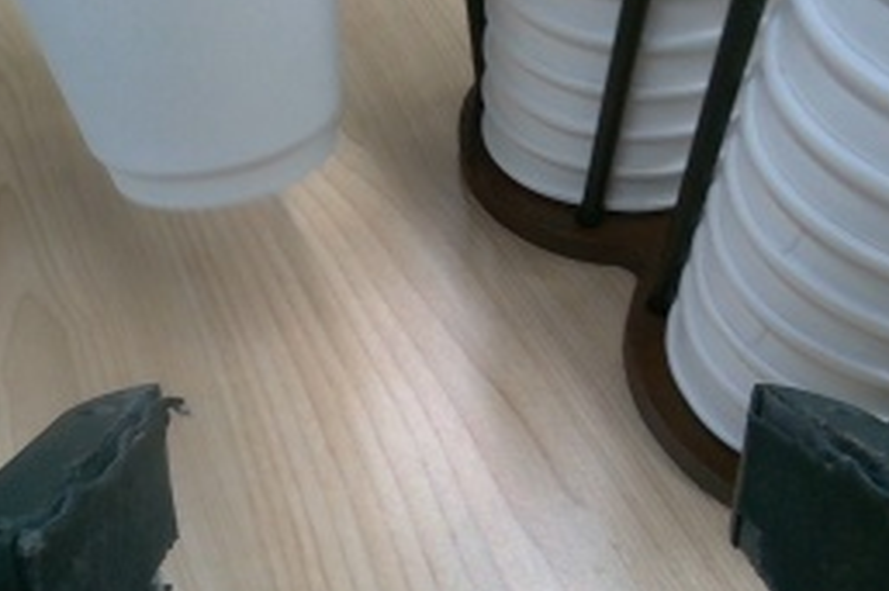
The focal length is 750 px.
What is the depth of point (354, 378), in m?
0.222
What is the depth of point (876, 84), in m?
0.108
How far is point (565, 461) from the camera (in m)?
0.202
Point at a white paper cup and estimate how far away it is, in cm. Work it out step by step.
Position in the image: (191, 57)
Opposite edges: (63, 89), (337, 89)
Size in pixels = 337 − 63 = 274 px
Actual size ≈ 6.3 cm
Distance from the camera = focal length × actual size / size in pixels = 750 × 6.3 / 274 = 17.2 cm
